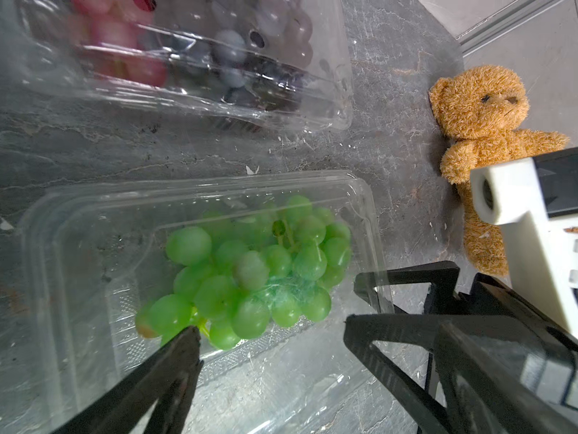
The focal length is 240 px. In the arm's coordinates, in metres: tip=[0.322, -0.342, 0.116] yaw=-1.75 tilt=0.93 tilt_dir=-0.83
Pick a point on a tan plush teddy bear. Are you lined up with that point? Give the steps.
Tan plush teddy bear: pixel (479, 103)
Spot straight below the gripper: (272, 327)
Gap right in the image ≈ 0.323 m
Gap up in the image ≈ 0.248 m
Image right, in the arm's axes = (cos(yaw), sin(yaw)) = (cos(-1.75), sin(-1.75)) = (-0.178, -0.984)
Image up, in the arm's axes = (-sin(yaw), cos(yaw)) = (0.984, -0.178)
Move = gap right · image right + gap up · image up = 0.323 · (-0.178, -0.984) + 0.248 · (0.984, -0.178) = (0.187, -0.362) m
New position = tip + move = (0.322, -0.342) + (0.187, -0.362) = (0.509, -0.704) m
Length of the move = √(0.187² + (-0.362)²) = 0.407 m
Lined up (within 0.02 m)? 0.407 ≥ 0.02, so no
